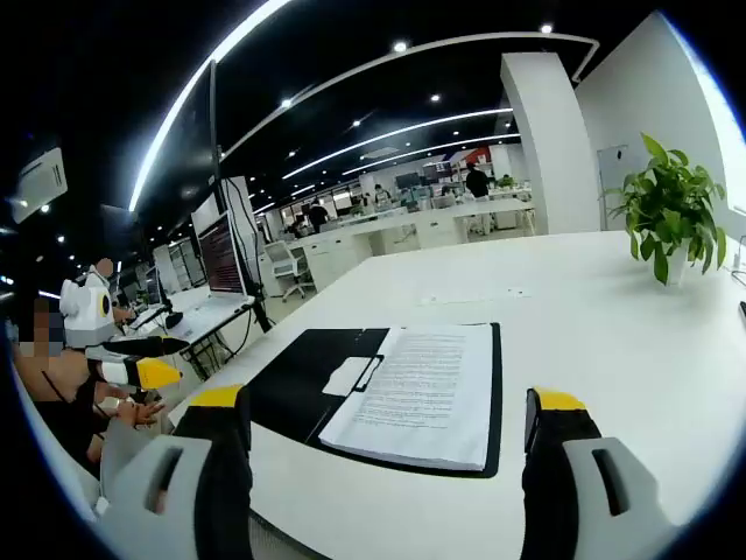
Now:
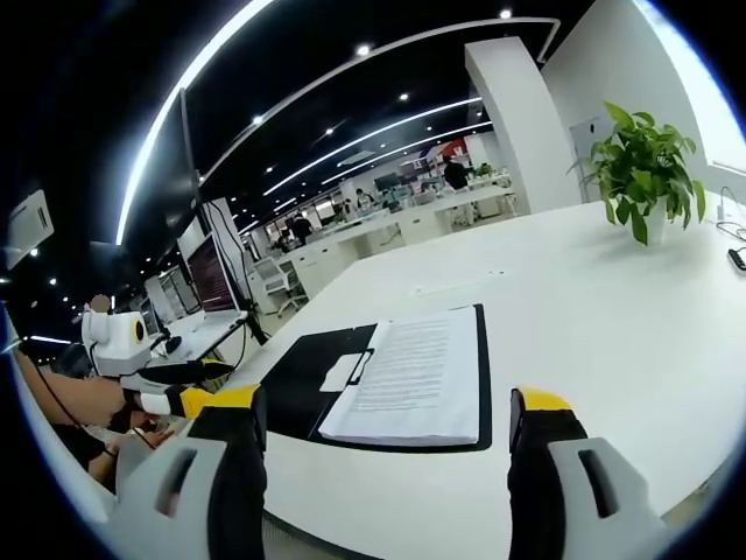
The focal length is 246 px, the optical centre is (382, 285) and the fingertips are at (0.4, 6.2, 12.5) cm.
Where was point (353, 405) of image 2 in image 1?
[357, 414]
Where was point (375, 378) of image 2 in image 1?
[383, 388]
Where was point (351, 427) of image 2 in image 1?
[353, 438]
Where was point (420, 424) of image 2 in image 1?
[427, 444]
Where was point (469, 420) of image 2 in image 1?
[477, 447]
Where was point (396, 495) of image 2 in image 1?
[397, 516]
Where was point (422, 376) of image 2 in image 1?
[433, 393]
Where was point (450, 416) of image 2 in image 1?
[458, 440]
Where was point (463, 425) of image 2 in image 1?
[471, 451]
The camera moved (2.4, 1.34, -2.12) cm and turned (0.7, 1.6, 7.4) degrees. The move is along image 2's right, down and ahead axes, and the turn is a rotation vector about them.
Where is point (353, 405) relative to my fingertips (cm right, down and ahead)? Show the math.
Same point in image 1: (357, 414)
Lens distortion: too large to triangulate
Depth by eye ≈ 33.5 cm
Right of the camera ≈ -4.4 cm
Down from the camera ≈ 17.9 cm
From the fingertips = (right, down, depth) - fingertips = (-4.4, 17.9, 33.5) - (0.4, 6.2, 12.5) = (-4.8, 11.7, 21.0) cm
Between the fingers? no
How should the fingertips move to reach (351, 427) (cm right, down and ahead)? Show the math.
Same point in image 1: (353, 438)
Lens distortion: too large to triangulate
Depth by eye ≈ 29.2 cm
Right of the camera ≈ -4.3 cm
Down from the camera ≈ 19.3 cm
From the fingertips = (right, down, depth) - fingertips = (-4.3, 19.3, 29.2) - (0.4, 6.2, 12.5) = (-4.7, 13.1, 16.7) cm
Between the fingers? no
